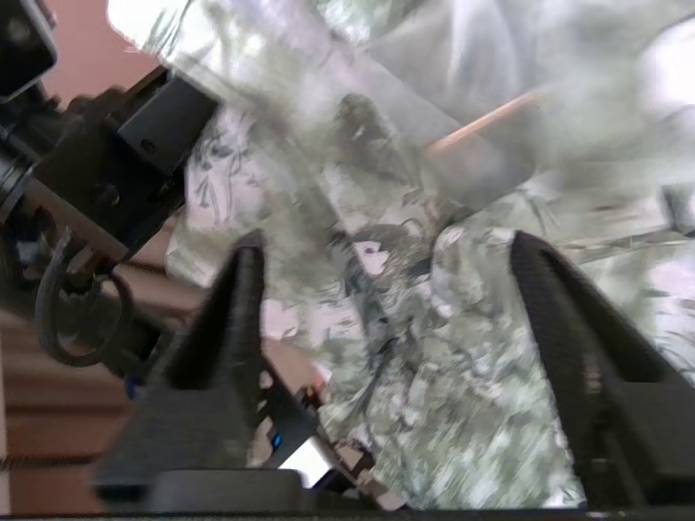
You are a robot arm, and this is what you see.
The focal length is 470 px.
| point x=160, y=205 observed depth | 22.1 centimeters |
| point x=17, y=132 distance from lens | 23.1 centimeters |
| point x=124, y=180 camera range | 20.7 centimeters |
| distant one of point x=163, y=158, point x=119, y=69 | Point x=119, y=69 |
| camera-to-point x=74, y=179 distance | 19.3 centimeters |
